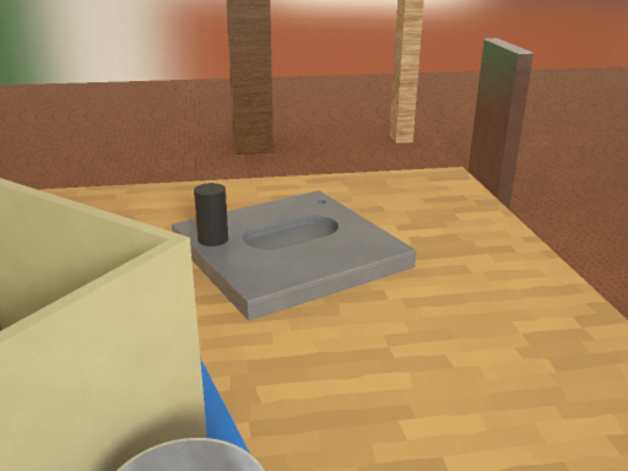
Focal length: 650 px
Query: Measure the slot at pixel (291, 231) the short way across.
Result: About 5.2 centimetres.
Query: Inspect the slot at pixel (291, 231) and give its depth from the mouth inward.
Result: About 1.1 centimetres.
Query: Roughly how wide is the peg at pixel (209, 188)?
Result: About 2.9 centimetres.
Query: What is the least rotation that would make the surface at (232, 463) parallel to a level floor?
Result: About 89°.
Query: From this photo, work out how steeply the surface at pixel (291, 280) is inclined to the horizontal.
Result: About 1°.
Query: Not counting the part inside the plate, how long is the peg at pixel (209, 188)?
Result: About 5.1 centimetres.
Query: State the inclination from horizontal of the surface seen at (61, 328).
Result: About 90°.
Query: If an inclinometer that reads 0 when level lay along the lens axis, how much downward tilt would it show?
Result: About 26°.
